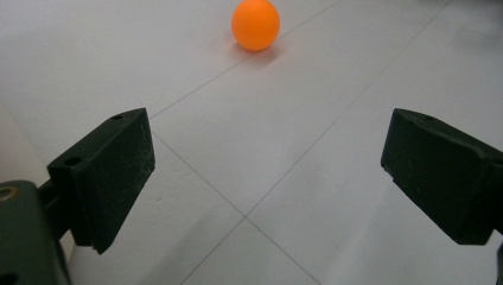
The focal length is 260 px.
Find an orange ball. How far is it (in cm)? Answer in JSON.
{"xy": [255, 17], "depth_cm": 19.6}
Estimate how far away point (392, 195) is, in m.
0.146
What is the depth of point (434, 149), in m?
0.071
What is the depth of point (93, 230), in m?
0.065
